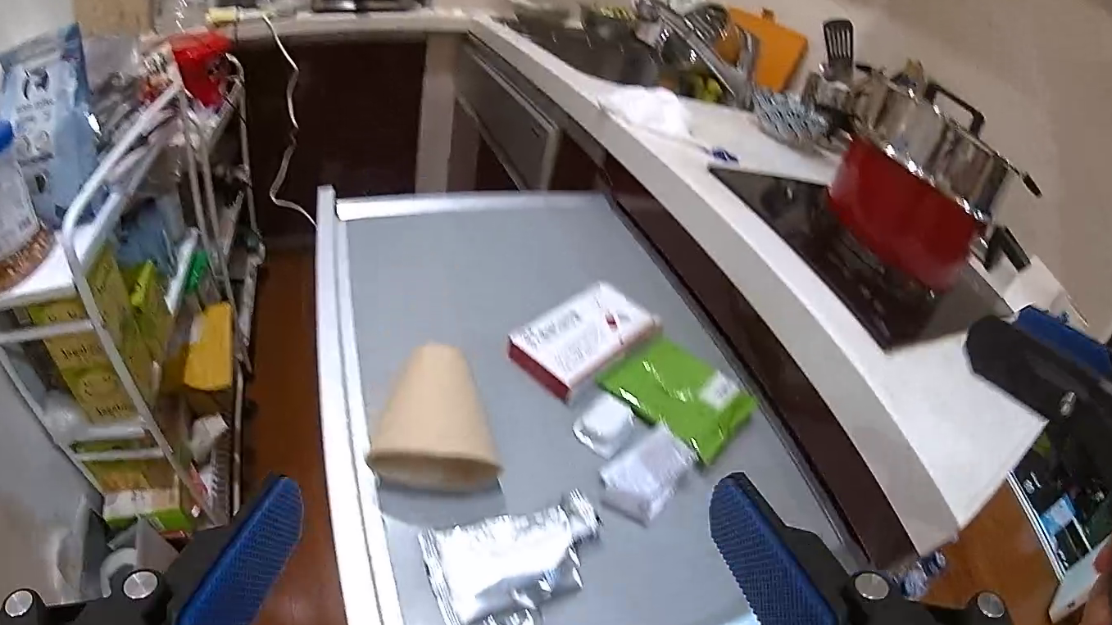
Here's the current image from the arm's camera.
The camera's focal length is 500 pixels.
What width must the gripper clear to close on the brown paper cup seen at (433, 440)?
Approximately 2.9 inches.
Between the green packet seen at (664, 384) and the torn silver foil wrapper seen at (492, 566), which is nearer the lens?
The torn silver foil wrapper is closer to the camera.
Estimate the distance from the camera to the brown paper cup seen at (433, 440).
That's 11.7 inches.
how far is it the brown paper cup seen at (433, 440) to the torn silver foil wrapper seen at (492, 566)
About 3.3 inches, straight-line.
